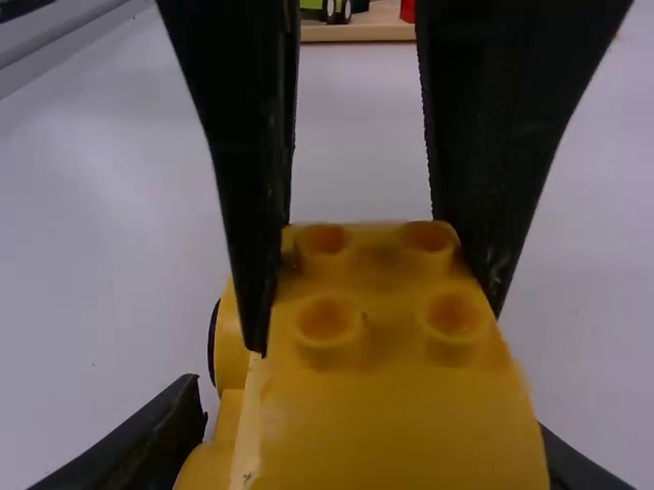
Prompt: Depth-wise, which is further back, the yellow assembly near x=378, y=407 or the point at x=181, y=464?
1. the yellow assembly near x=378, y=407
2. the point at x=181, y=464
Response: 2

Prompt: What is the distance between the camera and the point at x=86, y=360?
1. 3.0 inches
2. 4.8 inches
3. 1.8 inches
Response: 2

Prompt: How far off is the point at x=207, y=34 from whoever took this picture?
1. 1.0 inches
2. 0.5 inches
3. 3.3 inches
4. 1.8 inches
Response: 4

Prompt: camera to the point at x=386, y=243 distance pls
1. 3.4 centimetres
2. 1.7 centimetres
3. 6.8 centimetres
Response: 3

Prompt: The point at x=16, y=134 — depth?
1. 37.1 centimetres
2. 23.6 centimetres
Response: 2

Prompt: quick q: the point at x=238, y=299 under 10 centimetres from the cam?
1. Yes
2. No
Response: 1

